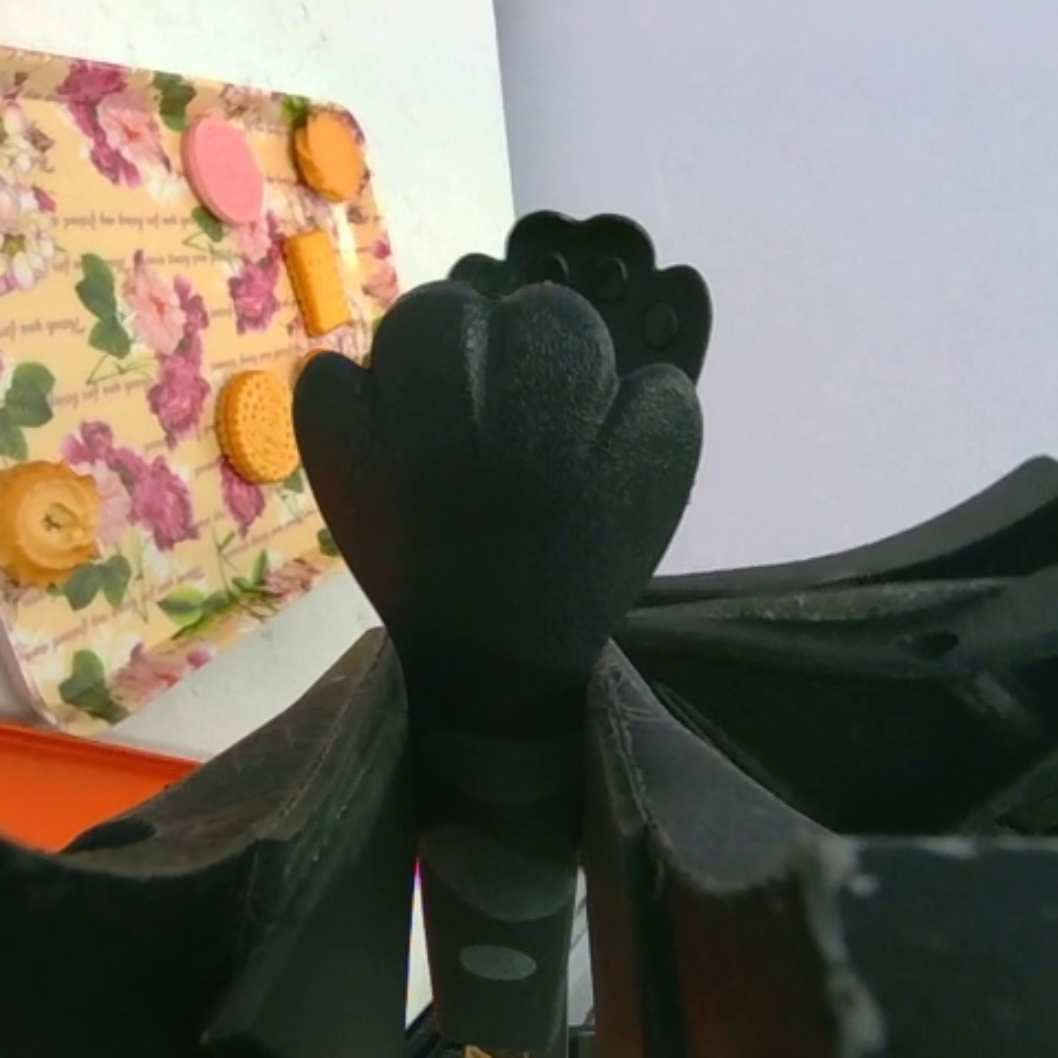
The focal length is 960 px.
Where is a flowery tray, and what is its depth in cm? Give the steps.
Pixel: (82, 303)
Edge pixels: (59, 57), (262, 621)
Size in pixels = √((262 − 59)² + (621 − 57)²) = 599 px
Real size ≈ 21.7 cm
Distance = focal length × real size / size in pixels = 960 × 21.7 / 599 = 34.8 cm
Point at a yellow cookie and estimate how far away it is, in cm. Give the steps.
Pixel: (309, 247)
Edge pixels: (305, 232), (329, 330)
Size in pixels = √((329 − 305)² + (330 − 232)²) = 101 px
Real size ≈ 4.7 cm
Distance = focal length × real size / size in pixels = 960 × 4.7 / 101 = 44.7 cm
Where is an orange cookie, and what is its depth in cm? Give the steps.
Pixel: (42, 497)
Edge pixels: (39, 461), (39, 585)
Size in pixels = 585 − 461 = 124 px
Real size ≈ 3.9 cm
Distance = focal length × real size / size in pixels = 960 × 3.9 / 124 = 30.2 cm
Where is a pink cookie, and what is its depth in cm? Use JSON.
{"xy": [219, 155], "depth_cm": 40.0}
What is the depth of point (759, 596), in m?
0.177
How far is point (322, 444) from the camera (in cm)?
10.6
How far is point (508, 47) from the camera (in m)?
0.785
